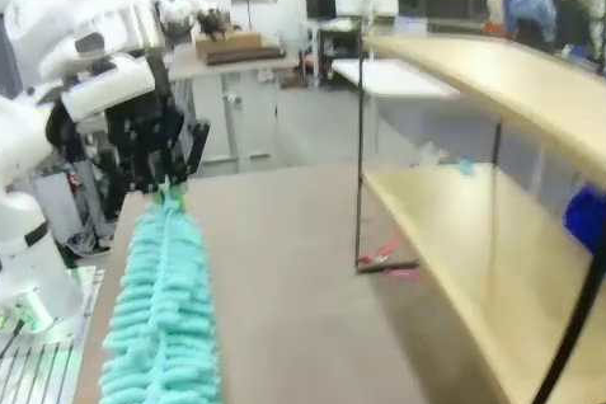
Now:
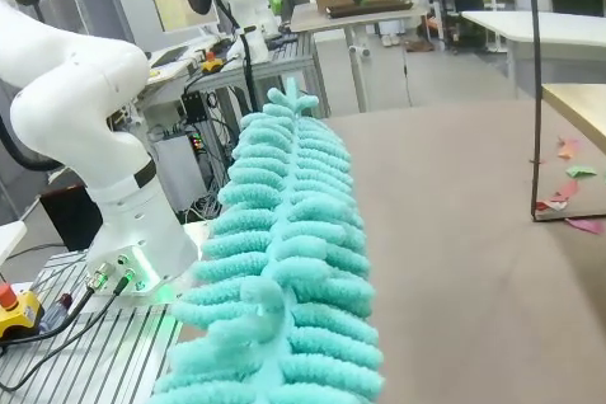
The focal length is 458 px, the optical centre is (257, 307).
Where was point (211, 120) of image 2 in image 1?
[89, 160]
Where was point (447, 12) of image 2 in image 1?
[324, 51]
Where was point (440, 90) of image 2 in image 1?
[308, 129]
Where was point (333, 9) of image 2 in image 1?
[211, 55]
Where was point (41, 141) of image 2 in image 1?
out of view
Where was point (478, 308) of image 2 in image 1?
[306, 342]
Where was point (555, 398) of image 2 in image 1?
out of view
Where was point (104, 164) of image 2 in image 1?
[9, 222]
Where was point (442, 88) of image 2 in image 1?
[311, 126]
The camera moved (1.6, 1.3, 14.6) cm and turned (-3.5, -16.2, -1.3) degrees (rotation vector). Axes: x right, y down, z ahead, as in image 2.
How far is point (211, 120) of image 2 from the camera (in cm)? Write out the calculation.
In image 1: (89, 160)
Lens distortion: too large to triangulate
Depth: about 219.4 cm
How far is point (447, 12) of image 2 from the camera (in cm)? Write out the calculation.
In image 1: (324, 51)
Lens distortion: too large to triangulate
Depth: about 400.9 cm
